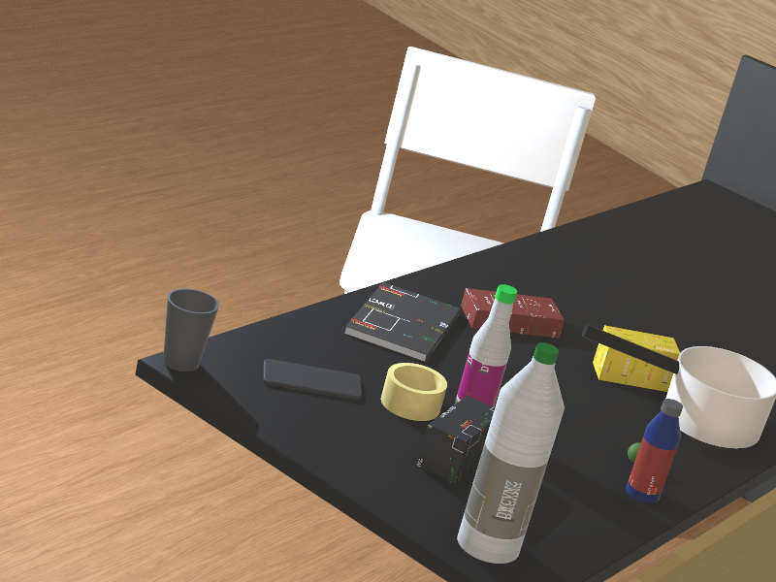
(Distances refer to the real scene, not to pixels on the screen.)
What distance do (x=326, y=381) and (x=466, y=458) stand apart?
289 millimetres

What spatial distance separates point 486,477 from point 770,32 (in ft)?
11.890

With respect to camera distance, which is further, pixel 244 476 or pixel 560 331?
pixel 244 476

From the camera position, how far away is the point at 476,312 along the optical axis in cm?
302.1

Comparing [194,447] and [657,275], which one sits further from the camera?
[194,447]

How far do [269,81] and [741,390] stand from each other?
331.9cm

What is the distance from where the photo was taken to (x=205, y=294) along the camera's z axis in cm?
267.7

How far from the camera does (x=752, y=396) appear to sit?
2.954m

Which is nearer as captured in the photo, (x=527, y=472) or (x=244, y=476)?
(x=527, y=472)

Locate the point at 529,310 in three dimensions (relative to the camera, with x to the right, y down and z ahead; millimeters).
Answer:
(245, 35, 3063)

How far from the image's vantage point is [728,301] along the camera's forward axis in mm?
3406

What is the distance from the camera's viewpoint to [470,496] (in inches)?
93.97

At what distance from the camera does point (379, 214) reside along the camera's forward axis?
396.1cm

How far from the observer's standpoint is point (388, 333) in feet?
9.544

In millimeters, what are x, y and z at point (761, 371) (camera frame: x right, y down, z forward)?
(622, 135, 2934)

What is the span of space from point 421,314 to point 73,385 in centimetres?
118.3

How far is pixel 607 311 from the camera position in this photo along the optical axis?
127.11 inches

